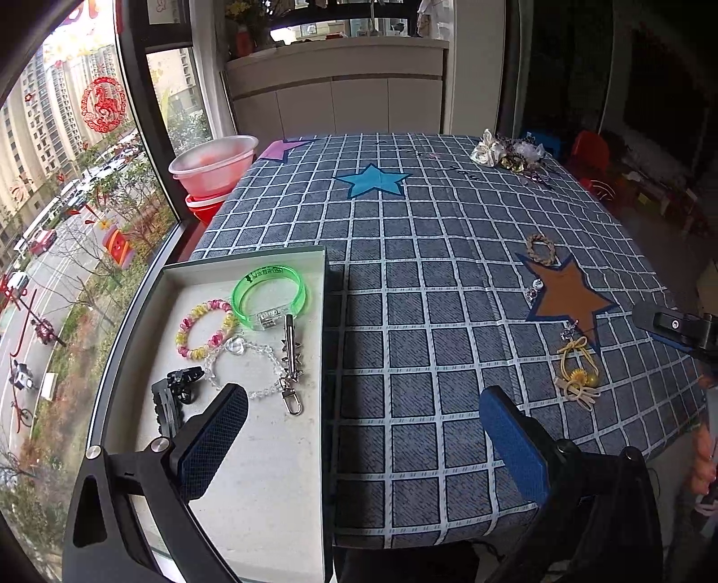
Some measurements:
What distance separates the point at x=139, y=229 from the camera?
80.8 centimeters

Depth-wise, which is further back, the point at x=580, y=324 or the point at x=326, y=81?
the point at x=326, y=81

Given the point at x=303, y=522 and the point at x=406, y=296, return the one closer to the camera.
the point at x=303, y=522

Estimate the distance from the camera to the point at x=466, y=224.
33.4 centimeters

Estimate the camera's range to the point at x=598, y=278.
27.0 centimeters

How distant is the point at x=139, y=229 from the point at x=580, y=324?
130.3 centimeters

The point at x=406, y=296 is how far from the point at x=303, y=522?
21.6 centimeters

